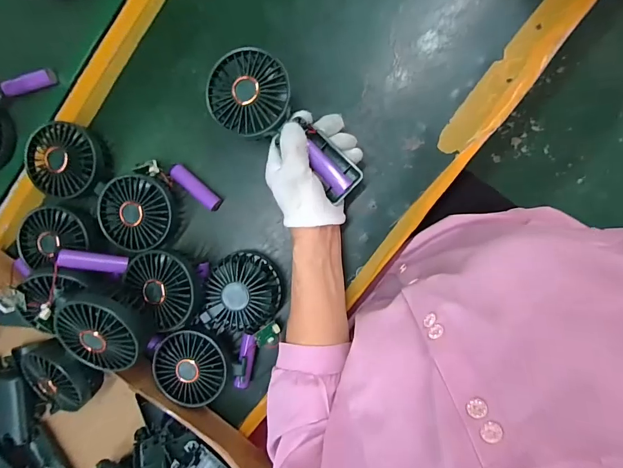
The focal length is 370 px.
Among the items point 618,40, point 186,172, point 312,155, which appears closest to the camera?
point 312,155

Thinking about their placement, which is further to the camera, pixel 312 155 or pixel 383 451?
pixel 312 155

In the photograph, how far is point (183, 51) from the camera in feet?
1.424

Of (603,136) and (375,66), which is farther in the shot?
(603,136)

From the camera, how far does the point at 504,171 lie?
3.469 ft

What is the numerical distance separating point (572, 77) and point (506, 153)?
253 millimetres

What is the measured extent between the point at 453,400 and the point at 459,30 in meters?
0.368

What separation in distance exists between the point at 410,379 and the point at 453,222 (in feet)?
0.869

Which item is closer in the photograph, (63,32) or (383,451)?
(383,451)

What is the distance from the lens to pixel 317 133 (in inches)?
14.95

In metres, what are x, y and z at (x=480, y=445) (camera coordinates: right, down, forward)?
(0.101, 0.126, 0.221)

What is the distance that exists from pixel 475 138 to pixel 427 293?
191 mm

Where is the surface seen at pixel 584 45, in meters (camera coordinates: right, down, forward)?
(0.717, -0.493, 0.967)

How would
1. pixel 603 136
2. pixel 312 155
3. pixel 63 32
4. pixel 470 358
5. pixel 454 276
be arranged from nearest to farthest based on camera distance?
pixel 470 358
pixel 454 276
pixel 312 155
pixel 63 32
pixel 603 136

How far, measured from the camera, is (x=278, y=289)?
16.66 inches

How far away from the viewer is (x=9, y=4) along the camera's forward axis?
0.504m

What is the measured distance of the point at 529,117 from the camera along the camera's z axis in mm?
1035

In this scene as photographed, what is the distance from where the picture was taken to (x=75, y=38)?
590mm

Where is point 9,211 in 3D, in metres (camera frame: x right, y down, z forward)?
(-0.388, -0.029, 0.474)

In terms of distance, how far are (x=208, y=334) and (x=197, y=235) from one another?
0.117 meters

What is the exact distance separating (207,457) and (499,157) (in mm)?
1026

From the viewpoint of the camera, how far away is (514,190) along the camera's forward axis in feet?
3.476

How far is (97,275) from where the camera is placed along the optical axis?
407 mm
